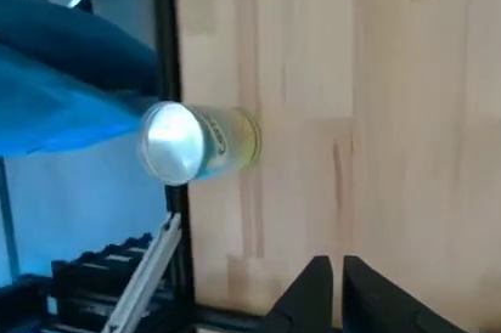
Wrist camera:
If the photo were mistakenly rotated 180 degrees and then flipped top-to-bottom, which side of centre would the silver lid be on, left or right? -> right
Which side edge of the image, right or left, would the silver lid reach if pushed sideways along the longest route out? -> right
